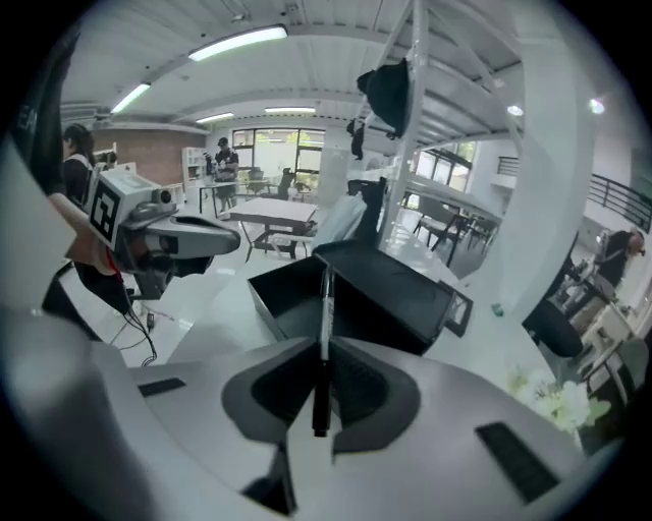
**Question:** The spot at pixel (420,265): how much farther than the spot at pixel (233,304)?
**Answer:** Roughly 55.1 centimeters farther from the camera.

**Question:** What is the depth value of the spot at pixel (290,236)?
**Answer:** It's about 100.0 centimeters away.

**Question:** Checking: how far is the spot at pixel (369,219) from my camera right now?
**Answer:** Its depth is about 44.0 centimeters.

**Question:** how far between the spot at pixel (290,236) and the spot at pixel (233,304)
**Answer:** They're about 80.0 centimeters apart.

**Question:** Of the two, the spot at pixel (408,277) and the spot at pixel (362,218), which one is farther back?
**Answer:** It's the spot at pixel (362,218).

